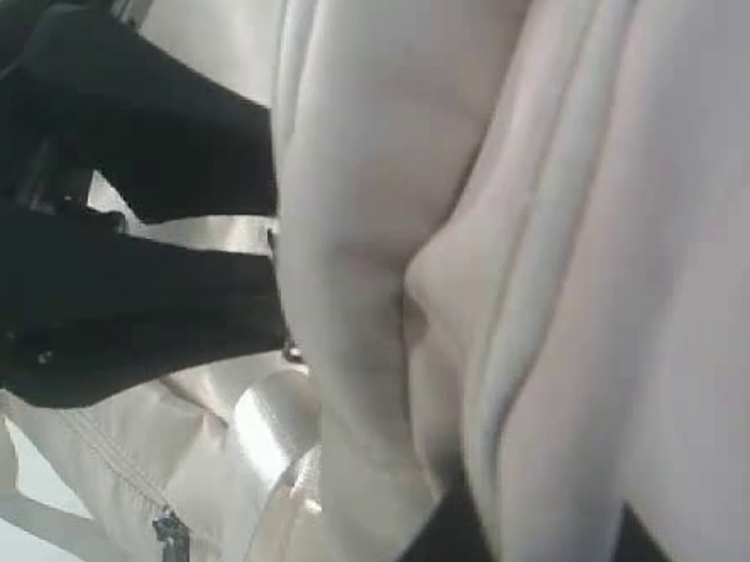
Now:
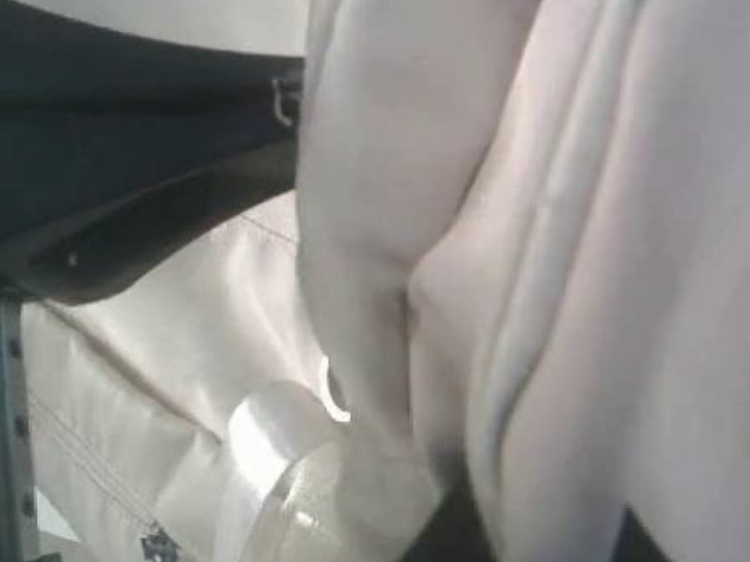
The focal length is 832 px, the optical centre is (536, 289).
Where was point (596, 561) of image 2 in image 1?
on the gripper
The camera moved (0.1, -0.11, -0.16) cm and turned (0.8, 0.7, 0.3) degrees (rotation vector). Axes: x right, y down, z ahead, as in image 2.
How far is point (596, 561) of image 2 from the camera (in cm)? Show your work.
Same point in image 1: it moves with the camera, so can't triangulate
Estimated depth ~ 8.6 cm
